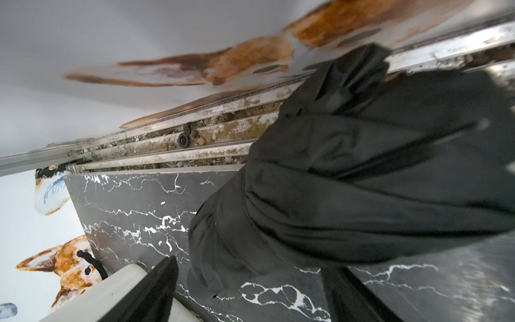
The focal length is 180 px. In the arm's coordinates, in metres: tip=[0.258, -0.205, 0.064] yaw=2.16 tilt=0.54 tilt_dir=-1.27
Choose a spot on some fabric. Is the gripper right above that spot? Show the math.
Fabric: pixel (374, 177)
Where the gripper would land: (253, 261)
Offset right in the picture ≈ 0.045 m
Offset up in the picture ≈ 0.058 m
Picture right, in the arm's axes = (cos(yaw), sin(yaw)) = (cos(2.16), sin(2.16)) = (-0.556, 0.831)
Picture up, in the arm's axes = (-sin(yaw), cos(yaw)) = (-0.831, -0.556)
Move = offset right × picture right + offset up × picture up = 0.045 × (-0.556, 0.831) + 0.058 × (-0.831, -0.556) = (-0.073, 0.005) m
Goal = tip + move = (0.258, -0.205) + (-0.073, 0.005) = (0.185, -0.200) m
Length of the move = √((-0.073)² + 0.005²) = 0.073 m
Lined up (within 0.02 m)? 0.073 ≥ 0.02, so no
